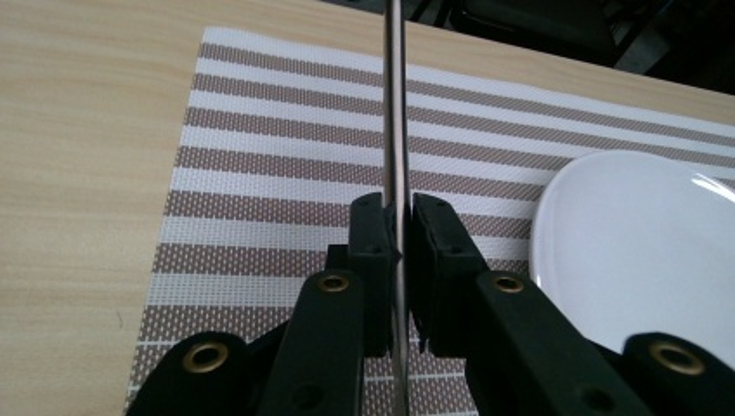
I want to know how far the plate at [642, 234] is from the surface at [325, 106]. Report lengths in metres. approx. 0.177 metres
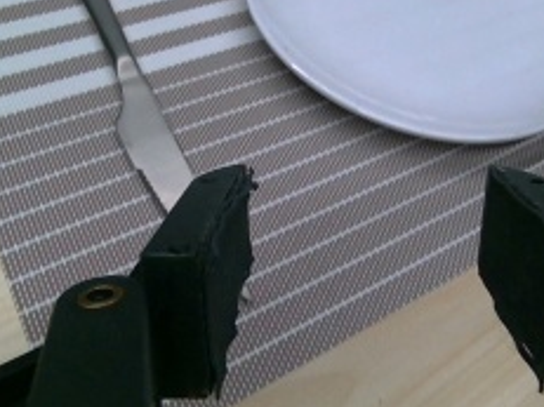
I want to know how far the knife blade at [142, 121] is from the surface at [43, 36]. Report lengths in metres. approx. 0.074 metres
